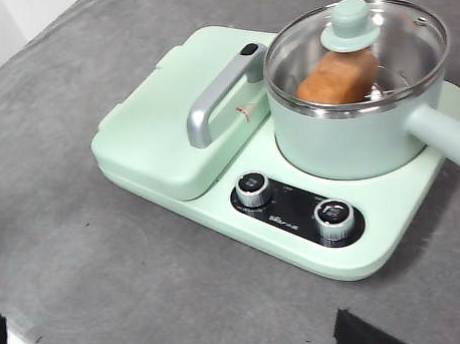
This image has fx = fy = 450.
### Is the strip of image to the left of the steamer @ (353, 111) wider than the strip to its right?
yes

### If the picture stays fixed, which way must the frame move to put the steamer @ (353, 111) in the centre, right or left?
right

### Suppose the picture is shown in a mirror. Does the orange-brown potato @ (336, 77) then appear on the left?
yes

